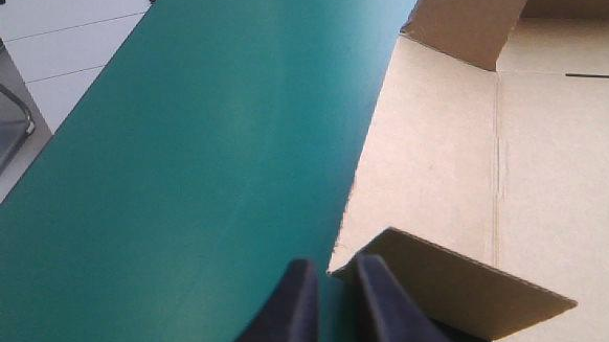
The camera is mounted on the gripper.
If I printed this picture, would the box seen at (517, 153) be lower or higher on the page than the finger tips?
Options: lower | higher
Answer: higher
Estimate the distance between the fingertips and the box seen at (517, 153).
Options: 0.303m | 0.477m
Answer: 0.303m
